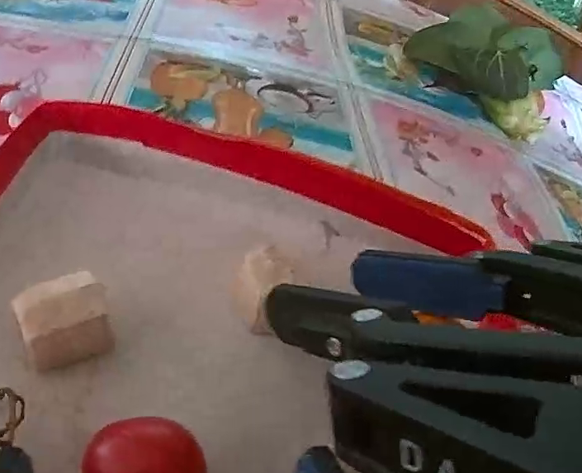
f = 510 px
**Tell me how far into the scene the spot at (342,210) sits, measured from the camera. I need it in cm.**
About 21.1 cm.

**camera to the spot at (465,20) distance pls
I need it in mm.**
About 368 mm.

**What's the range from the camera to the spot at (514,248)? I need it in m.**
About 0.267 m.

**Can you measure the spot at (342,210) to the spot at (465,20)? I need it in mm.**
About 260 mm.

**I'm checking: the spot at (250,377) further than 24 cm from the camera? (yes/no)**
No.

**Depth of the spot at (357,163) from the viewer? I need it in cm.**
About 26.7 cm.

